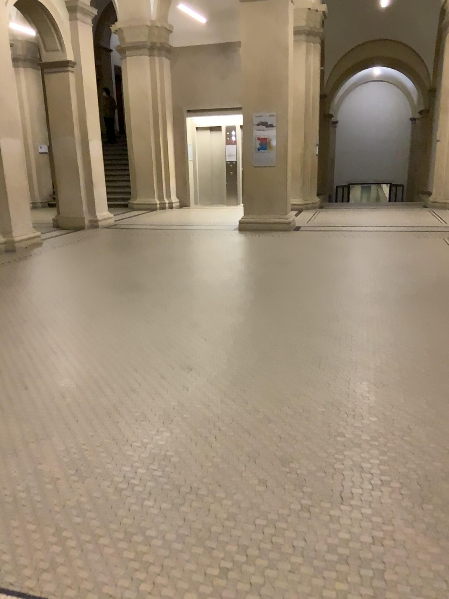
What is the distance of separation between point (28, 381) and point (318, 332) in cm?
216

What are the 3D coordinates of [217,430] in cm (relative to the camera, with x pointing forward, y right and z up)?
(261, -3, -72)

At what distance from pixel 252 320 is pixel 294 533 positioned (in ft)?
8.13

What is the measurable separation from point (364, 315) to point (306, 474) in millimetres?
2318

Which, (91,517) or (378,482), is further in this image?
(378,482)

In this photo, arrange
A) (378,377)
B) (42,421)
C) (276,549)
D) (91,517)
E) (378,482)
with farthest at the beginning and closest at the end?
(378,377), (42,421), (378,482), (91,517), (276,549)

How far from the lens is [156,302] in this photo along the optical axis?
15.9 ft

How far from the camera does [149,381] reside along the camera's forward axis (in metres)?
3.19

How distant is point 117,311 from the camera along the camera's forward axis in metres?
4.61

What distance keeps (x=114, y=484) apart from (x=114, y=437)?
390mm

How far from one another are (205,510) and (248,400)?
3.13 feet

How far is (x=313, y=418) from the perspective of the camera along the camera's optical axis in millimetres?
2695

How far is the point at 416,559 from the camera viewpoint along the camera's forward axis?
5.75 ft

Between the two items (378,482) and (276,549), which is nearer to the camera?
(276,549)

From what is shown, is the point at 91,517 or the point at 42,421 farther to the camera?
the point at 42,421

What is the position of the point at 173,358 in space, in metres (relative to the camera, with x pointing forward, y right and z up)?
(3.54, -0.36, -0.46)

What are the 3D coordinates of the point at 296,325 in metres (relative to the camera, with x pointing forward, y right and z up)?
(4.13, 0.61, -0.27)

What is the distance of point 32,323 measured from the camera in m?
4.34

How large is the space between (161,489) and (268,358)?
4.98ft

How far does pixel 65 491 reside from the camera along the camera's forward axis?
7.08 ft

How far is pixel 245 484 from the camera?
85.6 inches

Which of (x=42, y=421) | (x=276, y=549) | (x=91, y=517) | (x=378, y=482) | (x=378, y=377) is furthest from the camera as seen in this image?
(x=378, y=377)

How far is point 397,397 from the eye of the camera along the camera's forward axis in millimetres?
2902
